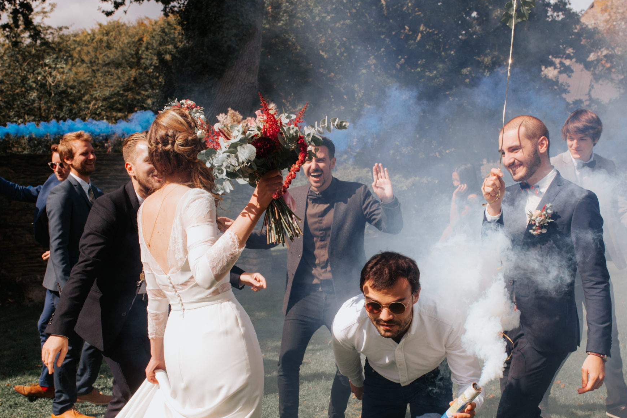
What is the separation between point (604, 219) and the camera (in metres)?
4.54

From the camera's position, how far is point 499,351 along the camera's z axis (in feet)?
8.51

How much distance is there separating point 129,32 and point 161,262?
3812 cm

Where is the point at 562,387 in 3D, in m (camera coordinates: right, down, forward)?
(2.61, 1.87, 5.17)

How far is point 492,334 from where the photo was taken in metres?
2.65

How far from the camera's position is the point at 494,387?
5084mm

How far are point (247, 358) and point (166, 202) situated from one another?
89cm

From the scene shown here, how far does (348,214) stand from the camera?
4.35 m

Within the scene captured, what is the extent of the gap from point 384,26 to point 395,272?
51.8 feet

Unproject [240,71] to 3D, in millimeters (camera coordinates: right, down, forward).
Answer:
(-1947, -3674, 13343)

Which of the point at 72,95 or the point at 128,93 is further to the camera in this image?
the point at 128,93

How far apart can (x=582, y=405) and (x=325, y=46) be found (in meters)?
15.2

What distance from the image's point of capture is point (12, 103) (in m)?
18.7

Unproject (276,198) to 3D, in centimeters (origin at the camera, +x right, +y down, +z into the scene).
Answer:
(-19, -5, 251)

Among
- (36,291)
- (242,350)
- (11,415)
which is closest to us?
(242,350)

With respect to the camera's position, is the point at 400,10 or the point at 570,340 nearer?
the point at 570,340

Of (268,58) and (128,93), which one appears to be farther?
(128,93)

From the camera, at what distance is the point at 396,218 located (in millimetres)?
4244

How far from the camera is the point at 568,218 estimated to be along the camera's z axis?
292cm

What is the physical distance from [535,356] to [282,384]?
1935mm

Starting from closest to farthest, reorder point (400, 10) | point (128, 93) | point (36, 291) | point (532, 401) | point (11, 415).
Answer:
point (532, 401)
point (11, 415)
point (36, 291)
point (400, 10)
point (128, 93)

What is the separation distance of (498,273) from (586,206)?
64 cm

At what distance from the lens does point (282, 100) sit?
17711 millimetres
